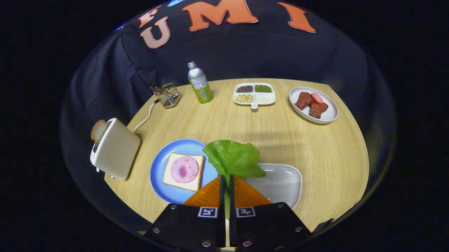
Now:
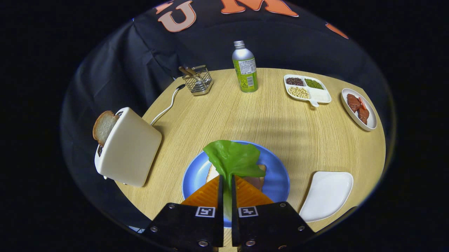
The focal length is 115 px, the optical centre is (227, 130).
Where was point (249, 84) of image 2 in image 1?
[203, 96]
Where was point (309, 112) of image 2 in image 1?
[250, 114]
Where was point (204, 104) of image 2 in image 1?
[171, 115]
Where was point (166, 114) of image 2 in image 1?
[144, 124]
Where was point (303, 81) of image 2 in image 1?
[253, 87]
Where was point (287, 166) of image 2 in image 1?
hidden
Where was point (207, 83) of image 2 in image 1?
[175, 98]
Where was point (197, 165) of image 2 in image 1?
[160, 158]
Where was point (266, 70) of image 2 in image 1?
[225, 81]
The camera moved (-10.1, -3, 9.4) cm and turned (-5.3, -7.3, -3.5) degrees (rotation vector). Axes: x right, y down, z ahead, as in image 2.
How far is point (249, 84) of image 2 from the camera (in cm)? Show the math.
In image 1: (203, 96)
Lens distortion: too large to triangulate
Estimated depth ~ 33.3 cm
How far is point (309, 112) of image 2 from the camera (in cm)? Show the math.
In image 1: (250, 114)
Lens distortion: too large to triangulate
Estimated depth ~ 26.2 cm
